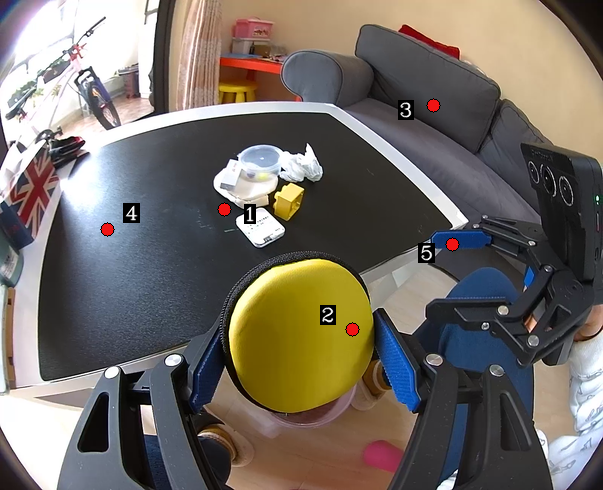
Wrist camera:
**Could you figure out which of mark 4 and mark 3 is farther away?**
mark 3

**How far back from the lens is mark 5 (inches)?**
7

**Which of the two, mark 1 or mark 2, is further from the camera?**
mark 1

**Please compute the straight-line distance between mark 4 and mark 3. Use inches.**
50

